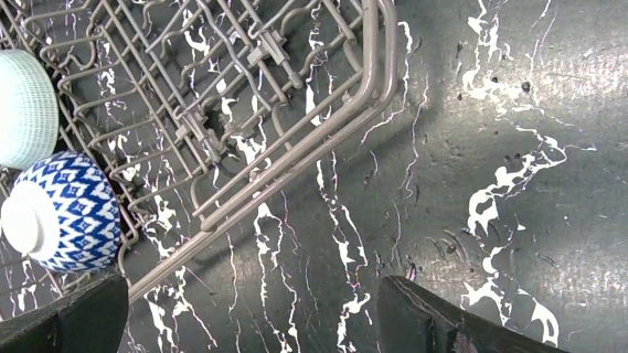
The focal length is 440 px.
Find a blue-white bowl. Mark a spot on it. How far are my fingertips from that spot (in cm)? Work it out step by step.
Where the fingertips would meet: at (251, 282), depth ~ 14.9 cm
Blue-white bowl: at (60, 215), depth ~ 35.6 cm
Forward = object depth - fingertip depth = 35.6 - 14.9 = 20.7 cm
Right of the fingertips ~ -17.0 cm
Down from the fingertips ~ -3.1 cm
Distance = sqrt(forward**2 + right**2 + down**2) = sqrt(20.7**2 + (-17.0)**2 + (-3.1)**2) = 27.0 cm
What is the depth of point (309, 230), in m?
0.311
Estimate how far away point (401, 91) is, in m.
0.261
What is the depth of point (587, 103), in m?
0.219
